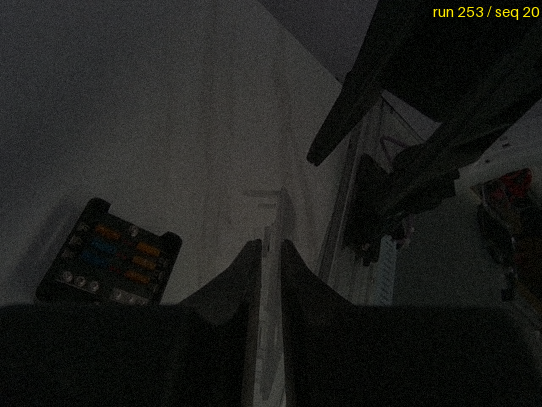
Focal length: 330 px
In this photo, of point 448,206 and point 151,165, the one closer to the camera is point 151,165.
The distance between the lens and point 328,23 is 612 mm.
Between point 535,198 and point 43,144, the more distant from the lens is point 535,198.
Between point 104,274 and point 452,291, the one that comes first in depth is point 104,274.
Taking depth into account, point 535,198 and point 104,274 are 1440 mm apart.
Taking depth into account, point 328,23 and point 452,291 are 558 mm apart.
